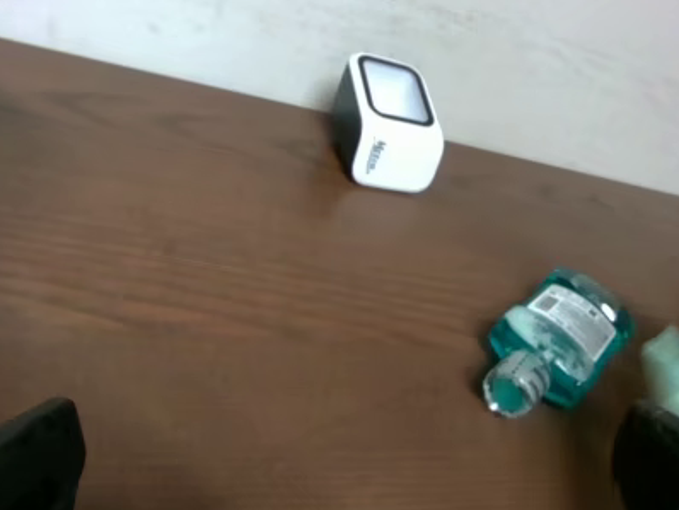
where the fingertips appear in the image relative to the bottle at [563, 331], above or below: below
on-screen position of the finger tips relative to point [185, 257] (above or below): below
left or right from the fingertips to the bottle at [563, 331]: right
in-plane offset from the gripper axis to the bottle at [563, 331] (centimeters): 14.5 right, 14.6 down
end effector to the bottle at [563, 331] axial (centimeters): 23.1
